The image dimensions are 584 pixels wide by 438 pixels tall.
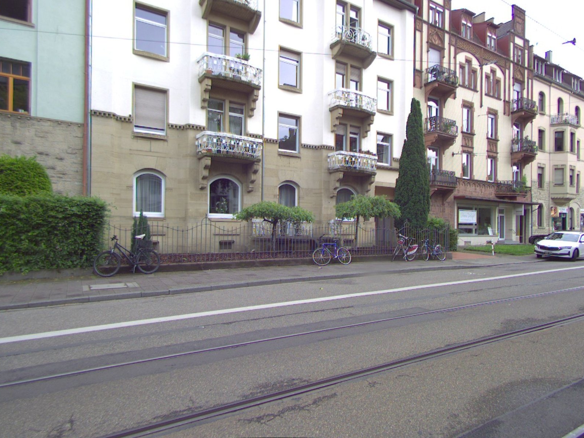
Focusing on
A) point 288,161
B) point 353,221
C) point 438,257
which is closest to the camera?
point 438,257

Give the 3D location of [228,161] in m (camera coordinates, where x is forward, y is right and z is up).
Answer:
(17.54, -3.14, 2.72)

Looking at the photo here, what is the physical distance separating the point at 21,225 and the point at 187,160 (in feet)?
28.2

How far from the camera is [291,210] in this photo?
47.2 feet

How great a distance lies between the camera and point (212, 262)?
1116cm

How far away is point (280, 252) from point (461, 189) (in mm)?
19783

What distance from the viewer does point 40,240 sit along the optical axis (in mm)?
9334

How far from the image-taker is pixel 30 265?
8.70 m

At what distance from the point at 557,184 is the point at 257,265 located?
36.2m

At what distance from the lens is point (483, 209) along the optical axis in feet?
113

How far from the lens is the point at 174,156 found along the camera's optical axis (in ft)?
54.3

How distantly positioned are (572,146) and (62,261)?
1746 inches

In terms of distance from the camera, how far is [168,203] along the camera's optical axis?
53.7 feet

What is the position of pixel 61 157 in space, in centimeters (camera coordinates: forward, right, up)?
(1404, -919, 234)

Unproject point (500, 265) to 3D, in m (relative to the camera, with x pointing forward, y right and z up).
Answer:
(14.90, 8.47, -1.80)

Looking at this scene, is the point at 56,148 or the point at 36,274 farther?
the point at 56,148

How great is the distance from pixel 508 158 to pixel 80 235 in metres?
34.0

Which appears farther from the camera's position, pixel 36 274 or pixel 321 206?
pixel 321 206

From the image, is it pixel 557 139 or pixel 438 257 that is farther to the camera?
pixel 557 139

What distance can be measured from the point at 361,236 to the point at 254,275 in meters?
13.4

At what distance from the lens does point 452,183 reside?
26326 mm

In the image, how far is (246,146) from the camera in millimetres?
18021

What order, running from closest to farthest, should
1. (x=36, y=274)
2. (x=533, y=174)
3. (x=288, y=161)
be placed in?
(x=36, y=274)
(x=288, y=161)
(x=533, y=174)
